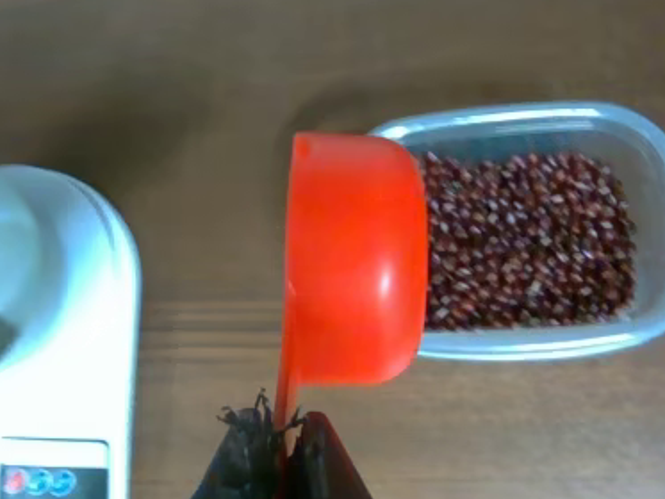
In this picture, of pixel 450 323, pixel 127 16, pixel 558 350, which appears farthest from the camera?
pixel 127 16

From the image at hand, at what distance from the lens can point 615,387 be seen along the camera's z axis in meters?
0.33

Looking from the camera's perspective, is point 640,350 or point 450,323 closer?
point 450,323

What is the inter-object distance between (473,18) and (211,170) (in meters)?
0.20

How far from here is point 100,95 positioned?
39.0cm

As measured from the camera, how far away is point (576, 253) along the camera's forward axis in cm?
29.9

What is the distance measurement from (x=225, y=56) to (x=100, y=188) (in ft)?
0.41

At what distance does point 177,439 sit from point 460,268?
190 millimetres

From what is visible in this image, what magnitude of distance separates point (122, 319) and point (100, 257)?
0.04 metres

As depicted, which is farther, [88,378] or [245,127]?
[245,127]

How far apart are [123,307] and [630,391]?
286mm

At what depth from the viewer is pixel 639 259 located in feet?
0.98

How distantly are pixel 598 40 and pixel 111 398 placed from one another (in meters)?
0.37

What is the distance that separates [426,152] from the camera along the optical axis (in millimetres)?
306

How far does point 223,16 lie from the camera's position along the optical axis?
1.306ft

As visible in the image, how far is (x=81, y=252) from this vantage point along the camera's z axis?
322 mm

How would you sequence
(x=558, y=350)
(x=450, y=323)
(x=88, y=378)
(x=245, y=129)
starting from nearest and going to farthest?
(x=558, y=350) < (x=450, y=323) < (x=88, y=378) < (x=245, y=129)

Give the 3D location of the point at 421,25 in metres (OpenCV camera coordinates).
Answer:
(0.059, -0.150, 0.386)

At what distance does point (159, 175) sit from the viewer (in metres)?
0.37

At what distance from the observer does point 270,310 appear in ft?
1.14

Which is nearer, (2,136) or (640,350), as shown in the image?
(640,350)

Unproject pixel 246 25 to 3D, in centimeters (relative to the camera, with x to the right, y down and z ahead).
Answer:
(-6.0, -15.6, 39.5)

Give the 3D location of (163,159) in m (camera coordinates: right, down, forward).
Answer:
(-0.113, -0.060, 0.376)
